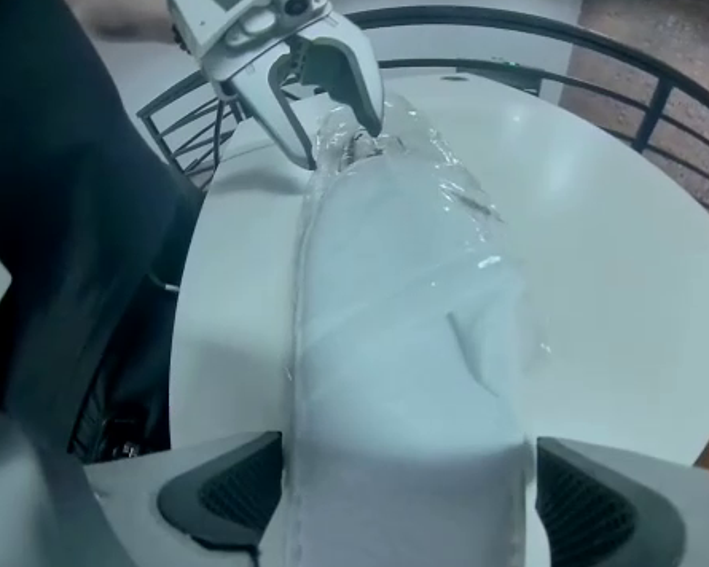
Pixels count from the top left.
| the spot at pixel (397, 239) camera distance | 12.7 cm |
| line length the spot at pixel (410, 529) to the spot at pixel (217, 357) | 14.7 cm |
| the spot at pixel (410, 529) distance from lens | 5.6 cm |
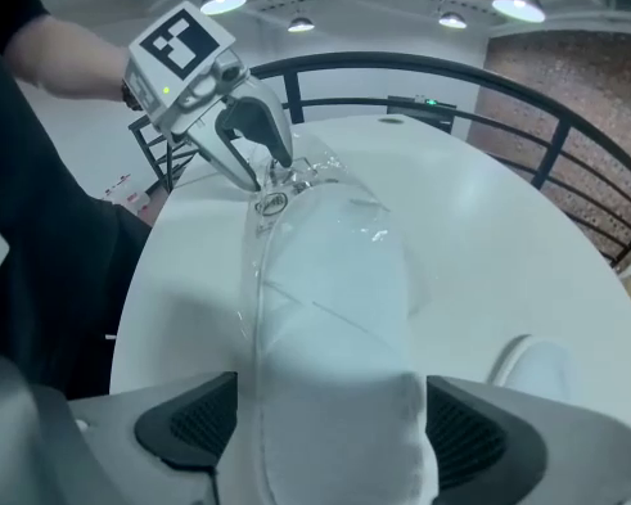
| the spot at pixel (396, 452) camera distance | 6.3 cm |
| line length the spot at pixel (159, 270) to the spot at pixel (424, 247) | 26.8 cm |
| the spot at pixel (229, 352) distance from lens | 11.7 cm |
